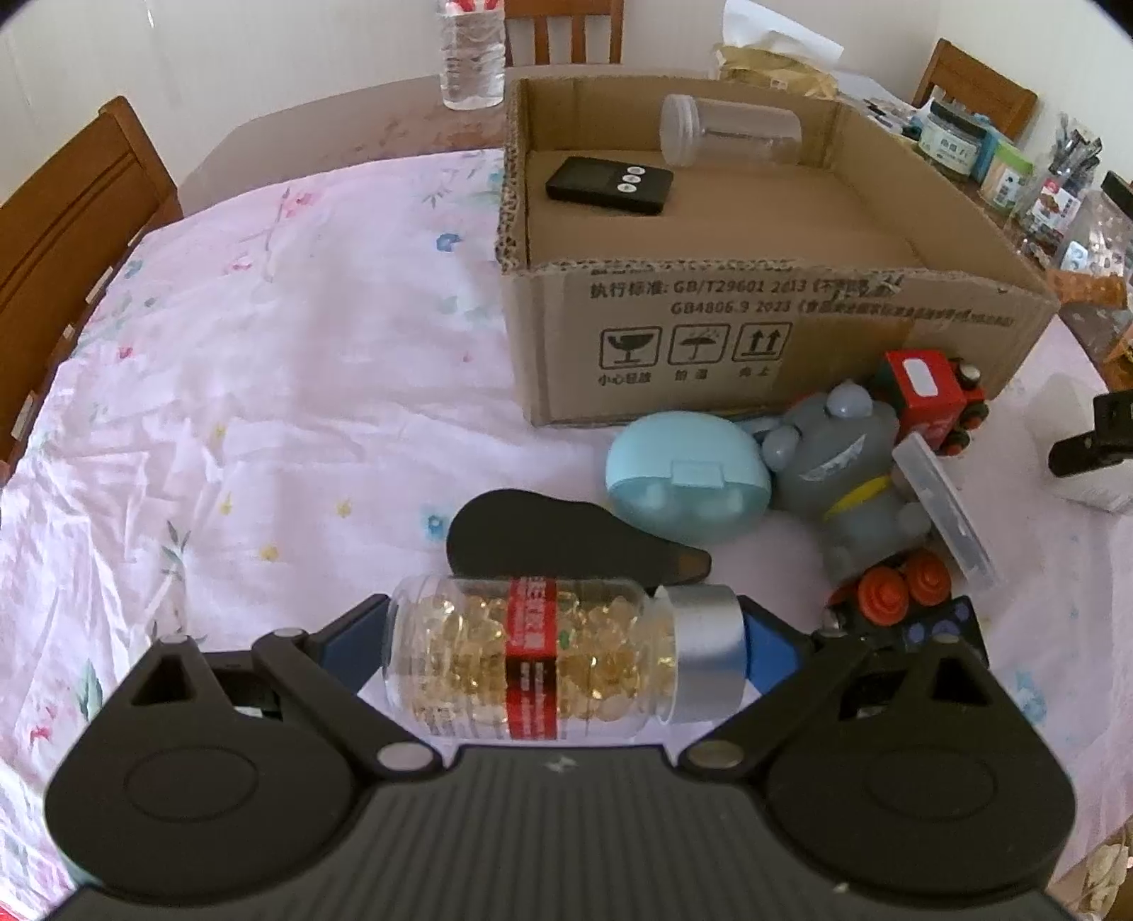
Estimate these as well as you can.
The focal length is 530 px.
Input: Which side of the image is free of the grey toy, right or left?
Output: Left
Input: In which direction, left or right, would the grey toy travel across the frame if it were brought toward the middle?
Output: Left
